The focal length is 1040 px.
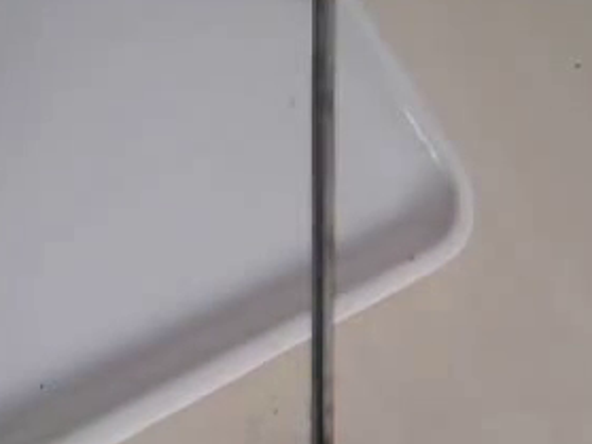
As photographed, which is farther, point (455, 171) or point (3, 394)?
point (455, 171)

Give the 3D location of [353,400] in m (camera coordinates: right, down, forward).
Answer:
(0.015, 0.046, 0.269)

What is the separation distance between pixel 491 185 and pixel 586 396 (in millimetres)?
72

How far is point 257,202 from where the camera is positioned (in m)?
0.281

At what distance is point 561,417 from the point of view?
11.99 inches

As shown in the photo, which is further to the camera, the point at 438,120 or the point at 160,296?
the point at 438,120

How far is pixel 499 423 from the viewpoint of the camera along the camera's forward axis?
0.956 ft

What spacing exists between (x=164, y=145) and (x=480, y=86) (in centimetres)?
13.1

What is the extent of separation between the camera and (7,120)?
0.253 m

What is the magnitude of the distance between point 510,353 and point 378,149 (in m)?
0.072

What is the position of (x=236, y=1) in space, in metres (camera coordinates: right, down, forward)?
(-0.017, -0.065, 0.312)

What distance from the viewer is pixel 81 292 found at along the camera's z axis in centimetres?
24.2

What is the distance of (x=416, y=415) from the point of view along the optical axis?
278mm

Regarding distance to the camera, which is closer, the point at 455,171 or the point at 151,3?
the point at 151,3

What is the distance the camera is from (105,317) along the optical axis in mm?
242

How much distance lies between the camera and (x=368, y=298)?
27.5cm

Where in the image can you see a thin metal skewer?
(323, 226)

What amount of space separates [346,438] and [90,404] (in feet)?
0.225
